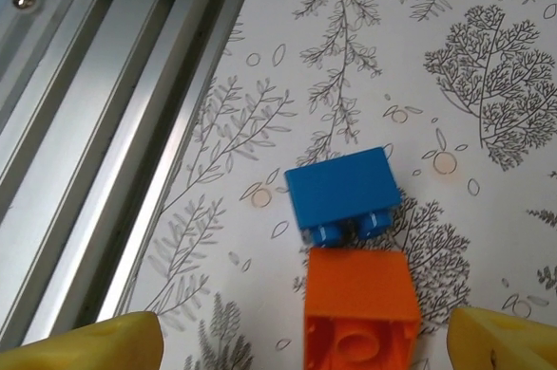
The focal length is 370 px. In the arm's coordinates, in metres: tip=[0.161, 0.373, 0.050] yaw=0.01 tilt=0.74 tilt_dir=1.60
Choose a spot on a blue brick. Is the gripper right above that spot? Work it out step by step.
Blue brick: at (340, 190)
Going straight down, the gripper lands at: (305, 325)
Offset right in the picture ≈ 0.011 m
Offset up in the picture ≈ 0.038 m
Picture right, in the arm's axes = (cos(yaw), sin(yaw)) = (cos(0.01), sin(0.01)) = (1.000, 0.010)
Picture up, in the arm's axes = (-sin(yaw), cos(yaw)) = (-0.010, 1.000)
Move = offset right · picture right + offset up · picture up = 0.011 · (1.000, 0.010) + 0.038 · (-0.010, 1.000) = (0.011, 0.038) m
New position = tip + move = (0.161, 0.373) + (0.011, 0.038) = (0.172, 0.411) m
Length of the move = √(0.011² + 0.038²) = 0.040 m
Lined up (within 0.02 m)? 0.040 ≥ 0.02, so no
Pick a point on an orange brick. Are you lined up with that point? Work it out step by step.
Orange brick: at (363, 327)
Going straight down, the gripper lands at: (305, 325)
Offset right in the picture ≈ 0.017 m
Offset up in the picture ≈ -0.001 m
Picture right, in the arm's axes = (cos(yaw), sin(yaw)) = (cos(0.01), sin(0.01)) = (1.000, 0.010)
Picture up, in the arm's axes = (-sin(yaw), cos(yaw)) = (-0.010, 1.000)
Move = offset right · picture right + offset up · picture up = 0.017 · (1.000, 0.010) + (-0.001) · (-0.010, 1.000) = (0.017, -0.001) m
New position = tip + move = (0.161, 0.373) + (0.017, -0.001) = (0.178, 0.372) m
Length of the move = √(0.017² + (-0.001)²) = 0.017 m
Lined up (within 0.02 m)? 0.017 < 0.02, so yes
